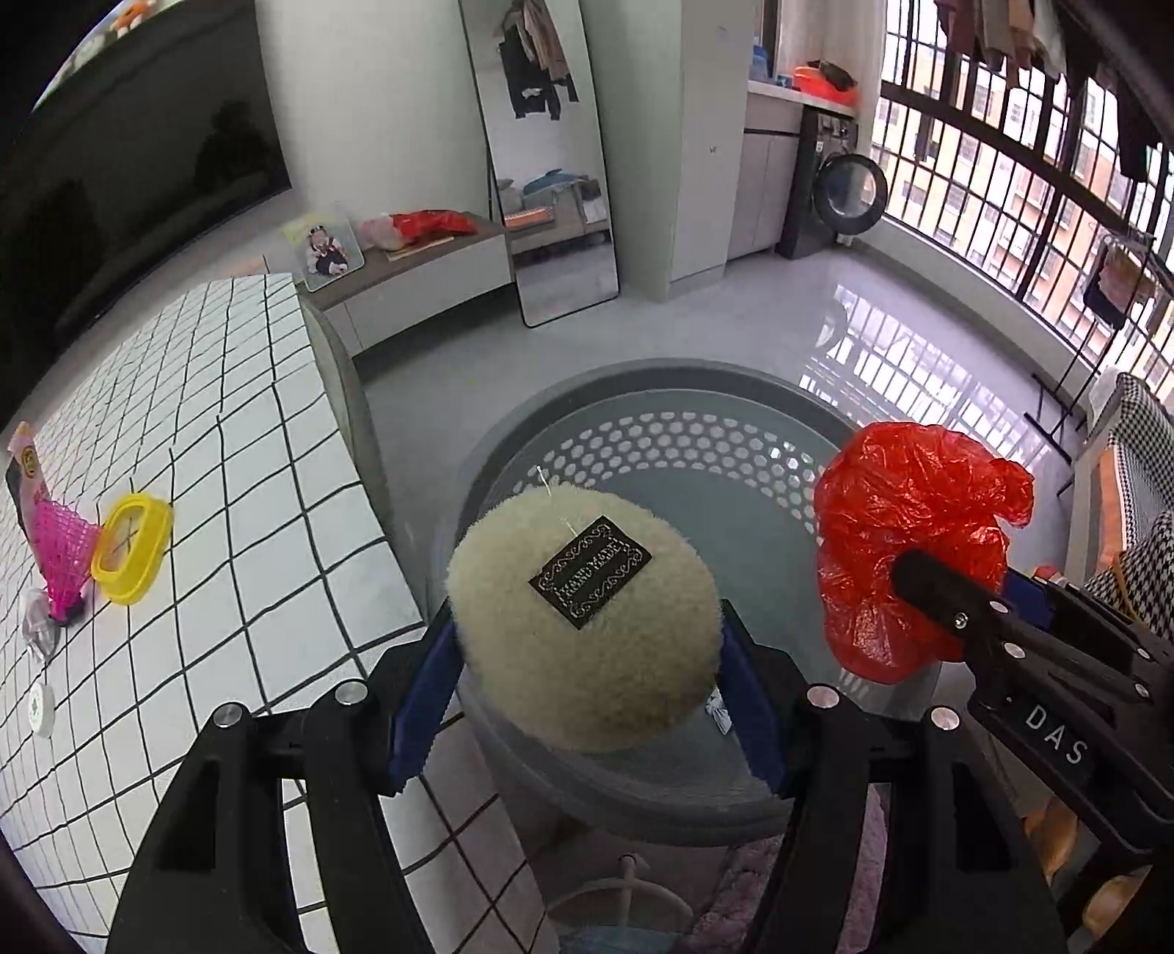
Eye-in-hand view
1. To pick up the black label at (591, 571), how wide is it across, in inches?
0.6
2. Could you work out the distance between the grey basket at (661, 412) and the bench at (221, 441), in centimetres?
29.0
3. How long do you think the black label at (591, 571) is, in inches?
0.9
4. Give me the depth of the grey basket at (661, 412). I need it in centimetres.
29.3
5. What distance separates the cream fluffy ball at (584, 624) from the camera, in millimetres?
94
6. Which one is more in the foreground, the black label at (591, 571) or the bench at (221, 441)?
black label
